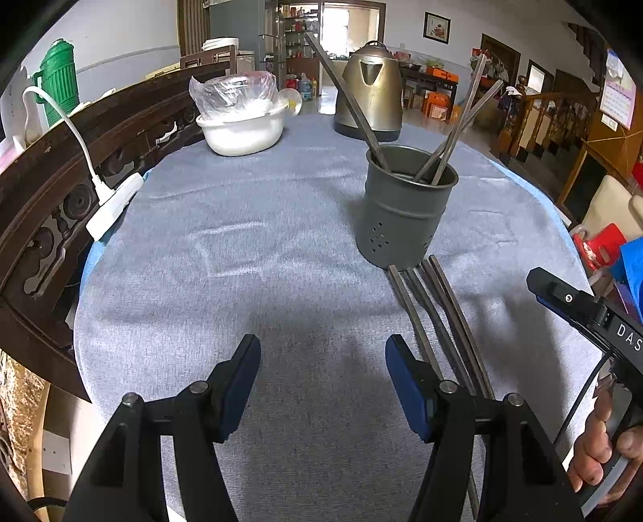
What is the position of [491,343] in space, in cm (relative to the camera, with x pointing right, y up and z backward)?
(16.0, -6.4, -18.6)

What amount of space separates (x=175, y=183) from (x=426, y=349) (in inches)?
17.04

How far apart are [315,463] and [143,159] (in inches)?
23.44

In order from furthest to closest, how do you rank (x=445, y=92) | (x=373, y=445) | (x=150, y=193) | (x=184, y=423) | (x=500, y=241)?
(x=445, y=92), (x=150, y=193), (x=500, y=241), (x=373, y=445), (x=184, y=423)

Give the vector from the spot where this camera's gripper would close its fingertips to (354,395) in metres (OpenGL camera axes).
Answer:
(0.025, -0.052, -0.033)

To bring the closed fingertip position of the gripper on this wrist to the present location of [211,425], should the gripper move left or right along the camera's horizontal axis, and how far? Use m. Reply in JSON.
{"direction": "left", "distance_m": 0.033}

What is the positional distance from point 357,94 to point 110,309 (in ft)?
1.793

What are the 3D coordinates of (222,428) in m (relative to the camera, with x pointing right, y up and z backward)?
(-0.030, -0.047, -0.061)

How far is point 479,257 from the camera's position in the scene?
10.07 inches

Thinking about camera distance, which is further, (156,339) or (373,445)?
(156,339)

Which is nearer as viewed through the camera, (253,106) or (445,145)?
(445,145)

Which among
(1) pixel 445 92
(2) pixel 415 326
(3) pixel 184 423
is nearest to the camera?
(3) pixel 184 423

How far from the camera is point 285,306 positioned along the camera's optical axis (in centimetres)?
20.9

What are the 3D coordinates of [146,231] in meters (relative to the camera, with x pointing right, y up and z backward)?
(-0.239, 0.060, -0.272)

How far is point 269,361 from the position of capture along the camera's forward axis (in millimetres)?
179

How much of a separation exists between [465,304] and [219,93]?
0.465m

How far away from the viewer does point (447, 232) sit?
28.1 centimetres

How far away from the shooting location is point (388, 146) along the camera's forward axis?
205mm

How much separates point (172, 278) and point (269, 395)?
0.159 m

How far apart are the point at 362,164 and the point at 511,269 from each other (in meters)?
0.286

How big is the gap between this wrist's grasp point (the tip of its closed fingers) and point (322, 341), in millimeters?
63

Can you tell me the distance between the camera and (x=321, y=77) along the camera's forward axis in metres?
3.421

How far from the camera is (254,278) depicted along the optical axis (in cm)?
22.8

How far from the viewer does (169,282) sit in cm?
22.2

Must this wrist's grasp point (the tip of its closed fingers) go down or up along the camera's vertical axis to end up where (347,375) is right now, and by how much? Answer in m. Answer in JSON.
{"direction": "down", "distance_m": 0.040}

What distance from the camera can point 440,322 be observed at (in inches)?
7.68

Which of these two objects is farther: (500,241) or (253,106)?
(253,106)
